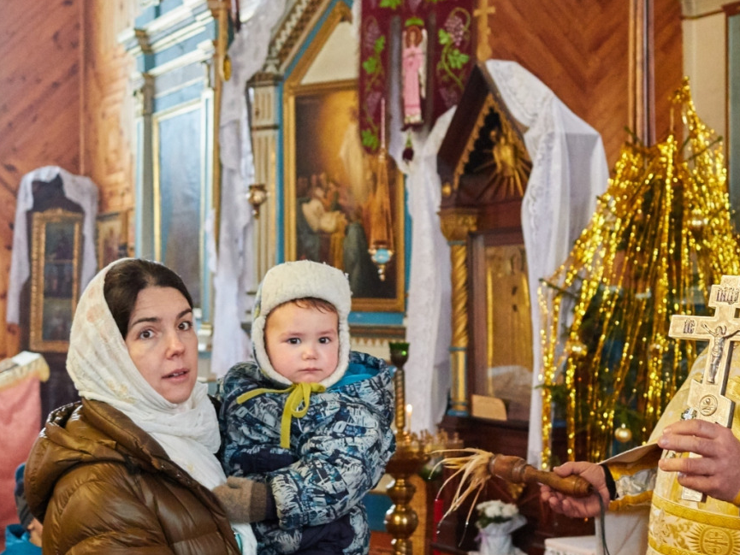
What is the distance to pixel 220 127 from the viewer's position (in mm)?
10723

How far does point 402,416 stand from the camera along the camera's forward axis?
14.5 ft

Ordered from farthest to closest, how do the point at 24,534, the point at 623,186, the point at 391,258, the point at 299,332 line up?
the point at 391,258 > the point at 623,186 > the point at 24,534 > the point at 299,332

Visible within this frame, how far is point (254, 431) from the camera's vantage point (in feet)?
9.46

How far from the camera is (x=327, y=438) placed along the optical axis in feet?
9.16

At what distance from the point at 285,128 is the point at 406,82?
2.11 metres

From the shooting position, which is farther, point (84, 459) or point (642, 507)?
point (642, 507)

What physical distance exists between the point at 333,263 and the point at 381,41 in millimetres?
1833

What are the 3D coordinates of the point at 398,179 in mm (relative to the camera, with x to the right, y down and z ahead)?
(185, -643, 8575)

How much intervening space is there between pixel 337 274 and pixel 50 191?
11.3m

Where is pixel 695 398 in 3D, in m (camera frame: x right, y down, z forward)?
(0.69, 0.26, 2.75)

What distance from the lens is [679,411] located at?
3.06m

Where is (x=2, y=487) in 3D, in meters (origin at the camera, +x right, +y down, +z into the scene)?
(-2.93, 1.68, 10.48)

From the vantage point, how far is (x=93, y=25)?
1451 cm

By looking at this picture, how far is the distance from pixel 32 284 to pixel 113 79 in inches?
92.4

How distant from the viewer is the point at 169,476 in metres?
2.47

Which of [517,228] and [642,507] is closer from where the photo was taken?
[642,507]

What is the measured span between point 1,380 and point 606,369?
611cm

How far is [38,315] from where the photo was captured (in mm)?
13297

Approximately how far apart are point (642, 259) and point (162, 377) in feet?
10.7

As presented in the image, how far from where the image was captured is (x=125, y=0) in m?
13.6

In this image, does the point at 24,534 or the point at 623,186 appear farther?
the point at 623,186

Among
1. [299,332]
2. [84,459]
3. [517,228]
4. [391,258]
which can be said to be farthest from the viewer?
[391,258]
